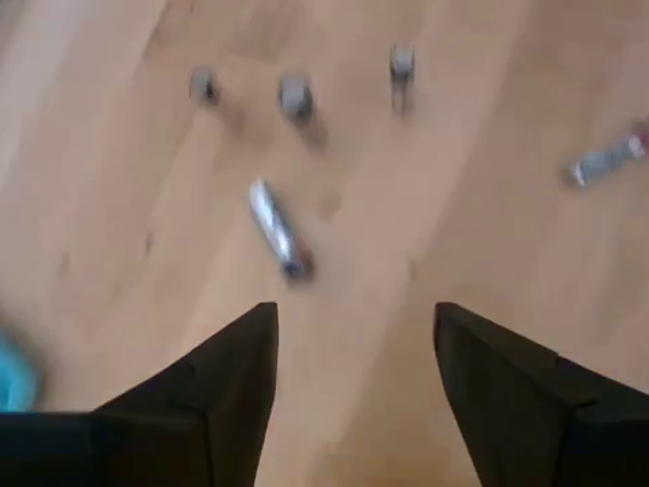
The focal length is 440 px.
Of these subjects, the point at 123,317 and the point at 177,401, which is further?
the point at 123,317

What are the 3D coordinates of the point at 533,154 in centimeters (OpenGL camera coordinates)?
(10.1, 4.3, -21.0)

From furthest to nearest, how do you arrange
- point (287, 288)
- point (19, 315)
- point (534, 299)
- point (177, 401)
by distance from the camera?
point (19, 315) → point (287, 288) → point (534, 299) → point (177, 401)

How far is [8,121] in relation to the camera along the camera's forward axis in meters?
0.270

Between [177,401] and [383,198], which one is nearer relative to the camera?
[177,401]

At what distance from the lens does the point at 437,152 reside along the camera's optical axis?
0.219 m

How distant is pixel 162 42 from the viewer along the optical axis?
0.844 feet

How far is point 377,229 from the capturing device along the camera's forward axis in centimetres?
21.9

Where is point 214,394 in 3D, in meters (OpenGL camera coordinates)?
(-0.016, -0.022, -0.062)

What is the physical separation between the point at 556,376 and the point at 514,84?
0.188 m

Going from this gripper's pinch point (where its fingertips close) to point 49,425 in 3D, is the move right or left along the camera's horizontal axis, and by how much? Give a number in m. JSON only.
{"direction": "left", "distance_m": 0.032}

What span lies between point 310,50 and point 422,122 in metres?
0.074

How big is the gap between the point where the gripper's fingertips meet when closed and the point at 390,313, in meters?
0.107

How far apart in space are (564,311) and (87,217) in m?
0.256

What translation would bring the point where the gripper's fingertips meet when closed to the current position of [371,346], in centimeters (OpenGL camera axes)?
(1.3, -3.0, -10.3)

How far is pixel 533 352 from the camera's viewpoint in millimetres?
77

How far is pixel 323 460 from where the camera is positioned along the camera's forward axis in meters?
0.210

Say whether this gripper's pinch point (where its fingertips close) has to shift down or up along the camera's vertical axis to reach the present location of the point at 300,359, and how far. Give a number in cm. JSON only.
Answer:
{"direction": "down", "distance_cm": 3.7}

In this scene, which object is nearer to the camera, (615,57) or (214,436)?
(214,436)

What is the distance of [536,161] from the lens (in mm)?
210

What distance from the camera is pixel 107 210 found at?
0.817 feet

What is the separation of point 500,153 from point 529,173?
0.017 meters

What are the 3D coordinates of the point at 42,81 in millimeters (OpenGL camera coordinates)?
(-175, 100, -269)

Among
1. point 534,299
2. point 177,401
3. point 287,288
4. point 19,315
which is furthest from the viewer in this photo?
point 19,315

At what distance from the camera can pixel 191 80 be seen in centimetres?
25.0

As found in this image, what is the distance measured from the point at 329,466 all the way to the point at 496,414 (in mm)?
152

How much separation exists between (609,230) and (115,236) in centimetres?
25.3
